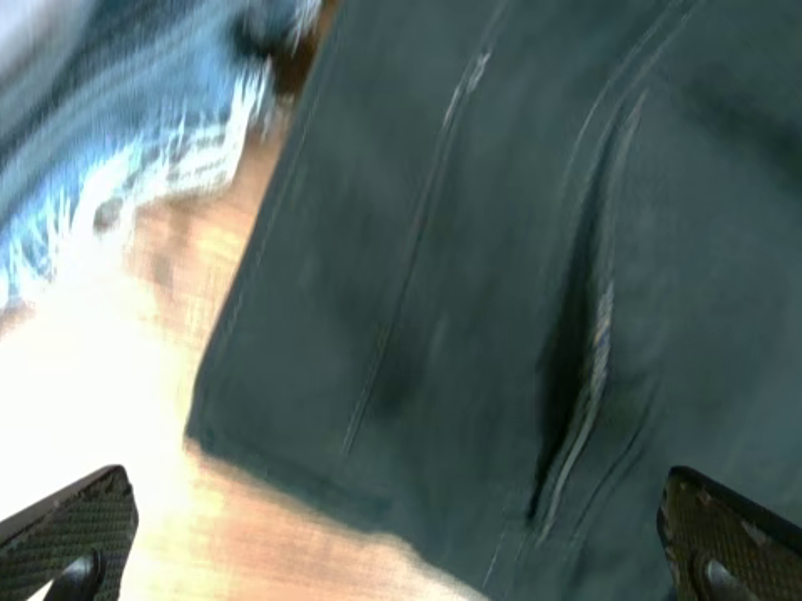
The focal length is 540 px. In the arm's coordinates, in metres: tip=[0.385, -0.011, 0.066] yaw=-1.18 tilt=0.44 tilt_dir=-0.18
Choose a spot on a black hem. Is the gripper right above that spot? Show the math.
Black hem: at (597, 368)
Where the gripper would land: (338, 385)
Offset right in the image ≈ 0.091 m
Offset up in the image ≈ 0.001 m
Image right, in the arm's axes = (cos(yaw), sin(yaw)) = (cos(-1.18), sin(-1.18)) = (0.381, -0.925)
Image up, in the arm's axes = (-sin(yaw), cos(yaw)) = (0.925, 0.381)
Move = offset right × image right + offset up × image up = 0.091 × (0.381, -0.925) + 0.001 × (0.925, 0.381) = (0.036, -0.084) m
New position = tip + move = (0.385, -0.011) + (0.036, -0.084) = (0.421, -0.095) m
Distance to move = √(0.036² + (-0.084)²) = 0.091 m
Lined up (within 0.02 m)? 0.091 ≥ 0.02, so no
